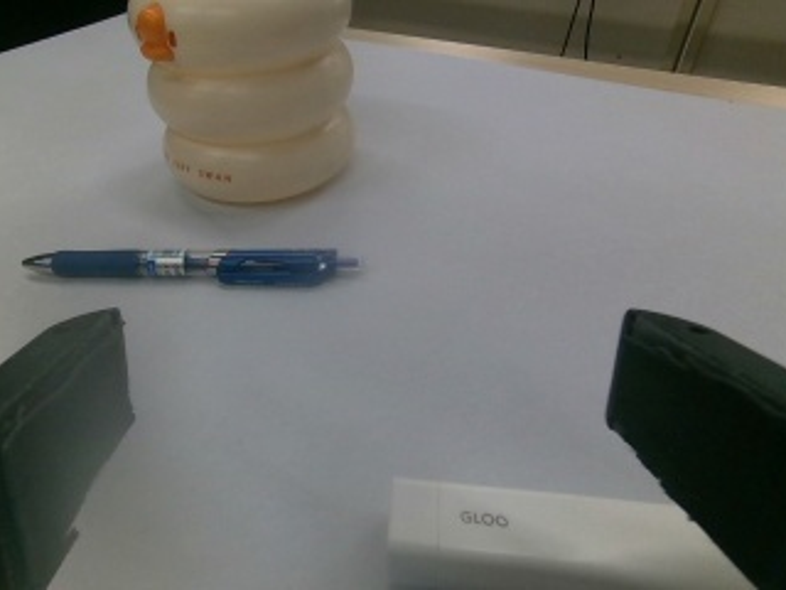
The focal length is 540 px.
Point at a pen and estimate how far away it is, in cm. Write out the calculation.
Pixel: (303, 266)
Edges: (25, 266), (359, 266)
Apparent size = 359 − 25 = 334 px
Physical size ≈ 14.7 cm
Distance from the camera = focal length × physical size / apparent size = 540 × 14.7 / 334 = 23.8 cm
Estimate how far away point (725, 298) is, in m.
0.198
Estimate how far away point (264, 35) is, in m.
0.216
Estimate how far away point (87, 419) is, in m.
0.073
